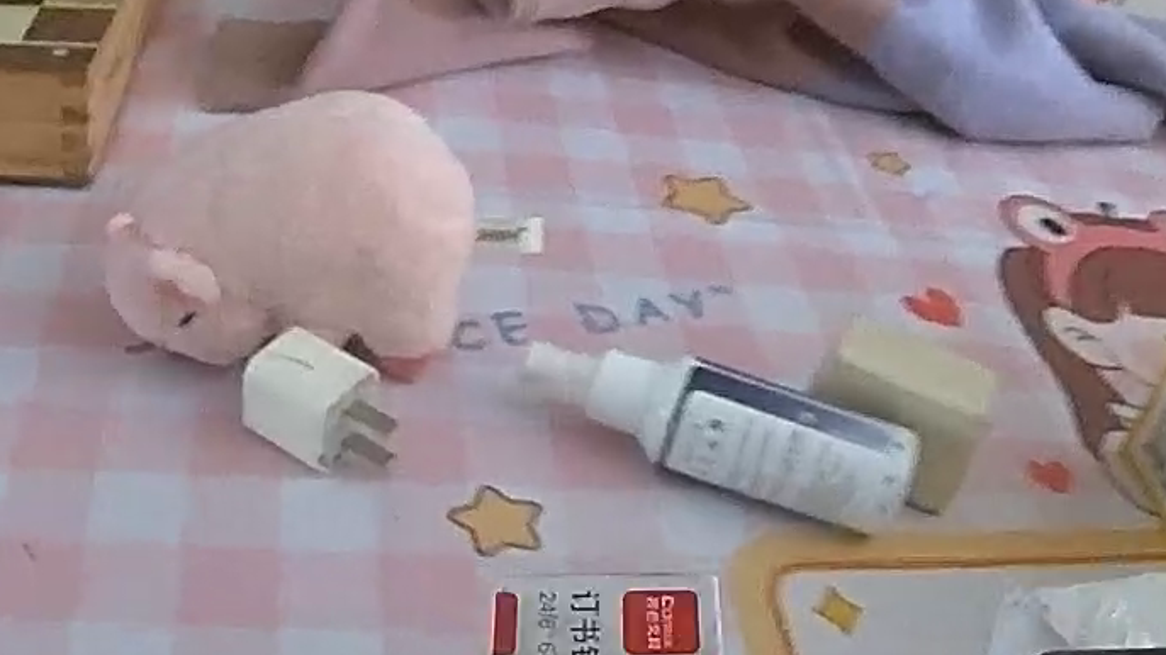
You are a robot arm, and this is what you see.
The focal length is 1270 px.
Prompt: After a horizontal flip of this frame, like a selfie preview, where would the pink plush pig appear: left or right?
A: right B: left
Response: A: right

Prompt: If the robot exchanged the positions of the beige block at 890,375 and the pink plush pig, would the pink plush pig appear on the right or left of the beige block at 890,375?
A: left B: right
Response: B: right

